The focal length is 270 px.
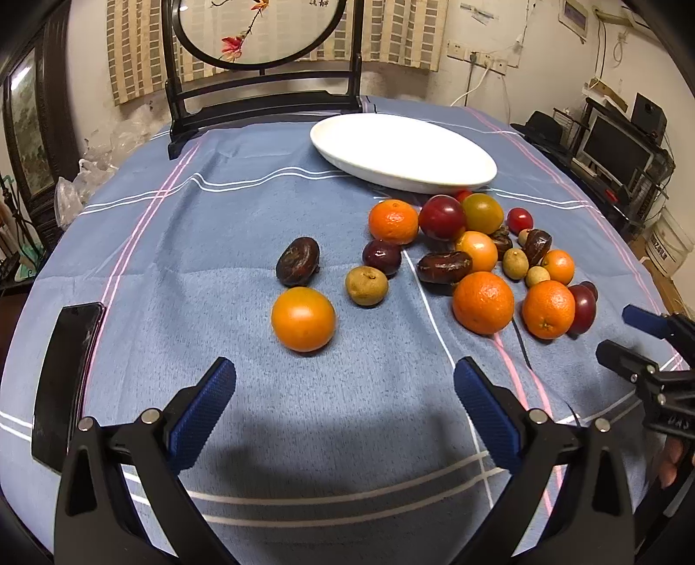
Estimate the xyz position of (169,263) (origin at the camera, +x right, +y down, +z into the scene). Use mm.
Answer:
(-147, -19, 190)

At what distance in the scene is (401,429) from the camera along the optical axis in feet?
0.424

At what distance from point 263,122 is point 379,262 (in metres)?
0.425

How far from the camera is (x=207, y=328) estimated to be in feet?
0.536

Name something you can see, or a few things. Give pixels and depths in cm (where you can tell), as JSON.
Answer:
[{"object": "dark wrinkled date", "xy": [299, 261], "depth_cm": 17.9}, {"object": "empty white oval plate", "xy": [404, 152], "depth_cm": 34.6}, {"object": "dark wooden stand", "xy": [261, 100], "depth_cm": 38.9}, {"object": "black phone", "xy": [65, 383]}]

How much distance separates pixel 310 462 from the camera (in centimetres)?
11.7

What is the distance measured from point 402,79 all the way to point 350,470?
1.298m

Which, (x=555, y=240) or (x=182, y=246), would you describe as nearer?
(x=182, y=246)

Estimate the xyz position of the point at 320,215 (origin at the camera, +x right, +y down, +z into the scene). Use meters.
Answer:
(-0.022, -0.066, 0.244)

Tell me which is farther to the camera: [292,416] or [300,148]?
[300,148]

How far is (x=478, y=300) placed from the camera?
0.488 feet

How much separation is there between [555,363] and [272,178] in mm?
336

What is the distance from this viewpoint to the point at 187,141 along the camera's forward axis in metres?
0.391

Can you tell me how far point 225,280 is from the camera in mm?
188

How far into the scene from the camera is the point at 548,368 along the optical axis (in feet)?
0.494

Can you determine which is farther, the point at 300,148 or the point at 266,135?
the point at 266,135

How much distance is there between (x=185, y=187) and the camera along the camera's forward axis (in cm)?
25.3

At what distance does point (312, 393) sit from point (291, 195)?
7.83 inches
